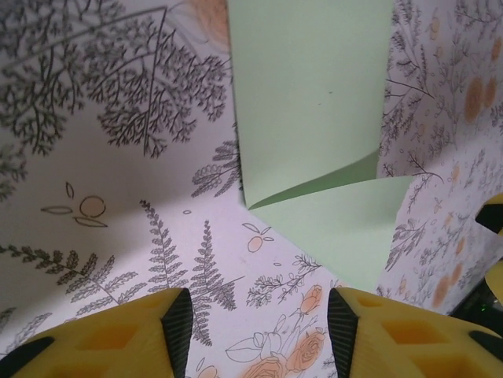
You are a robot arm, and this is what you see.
From the fingertips, the distance to the paper located at (x=310, y=82) comes to 10.2 cm.
